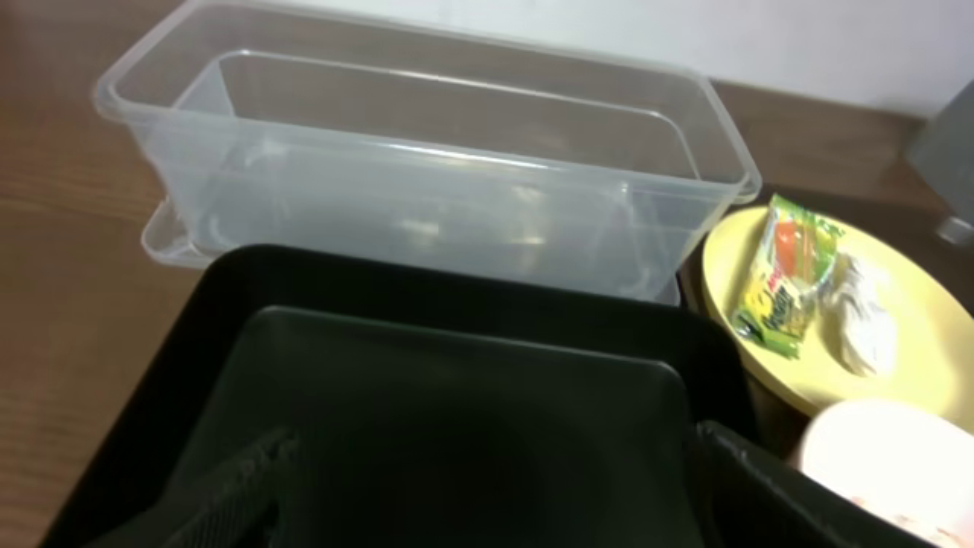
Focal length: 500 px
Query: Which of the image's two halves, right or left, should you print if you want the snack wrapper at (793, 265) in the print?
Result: right
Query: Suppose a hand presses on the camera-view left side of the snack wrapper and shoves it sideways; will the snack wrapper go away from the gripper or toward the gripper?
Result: away from the gripper
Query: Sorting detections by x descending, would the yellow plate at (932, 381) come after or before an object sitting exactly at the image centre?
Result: before
